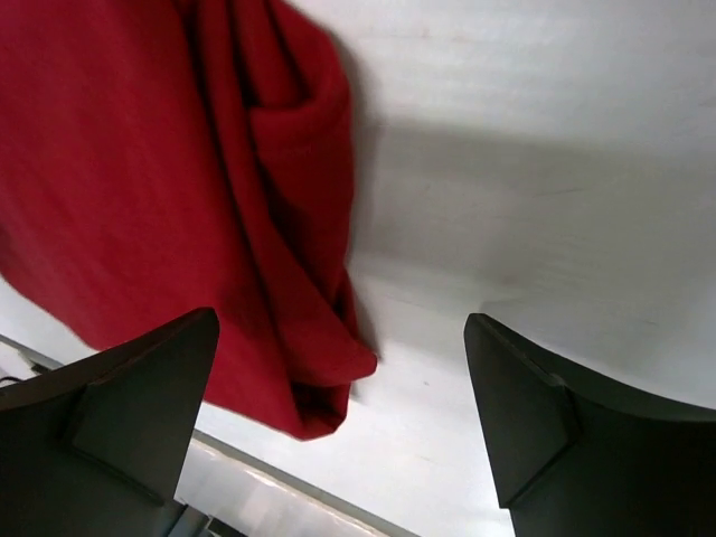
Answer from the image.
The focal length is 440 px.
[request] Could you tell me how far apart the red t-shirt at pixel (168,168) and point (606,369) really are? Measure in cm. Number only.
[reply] 16.0
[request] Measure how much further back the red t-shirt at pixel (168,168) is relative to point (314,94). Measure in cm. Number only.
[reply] 2.4
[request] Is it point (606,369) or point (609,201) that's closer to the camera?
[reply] point (609,201)
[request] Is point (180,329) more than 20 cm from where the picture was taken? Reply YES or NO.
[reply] NO
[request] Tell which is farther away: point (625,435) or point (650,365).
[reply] point (650,365)
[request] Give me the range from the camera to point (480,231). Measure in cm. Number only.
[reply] 13.1
